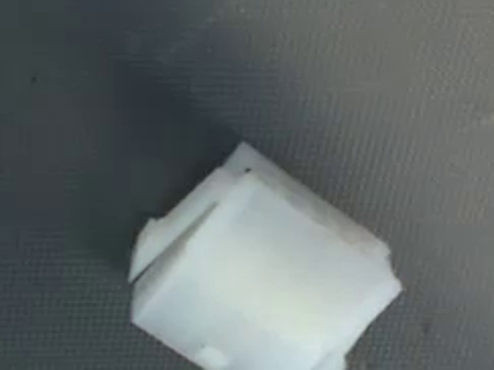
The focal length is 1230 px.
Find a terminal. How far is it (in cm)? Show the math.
Location: (267, 277)
Edge pixels: (164, 215), (351, 349)
Apparent size = √((351 − 164)² + (349 − 215)²) = 230 px
Physical size ≈ 2.8 cm
Depth = focal length × physical size / apparent size = 1230 × 2.8 / 230 = 15.0 cm
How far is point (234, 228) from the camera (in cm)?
14.5
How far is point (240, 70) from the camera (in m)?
0.146
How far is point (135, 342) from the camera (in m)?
0.159
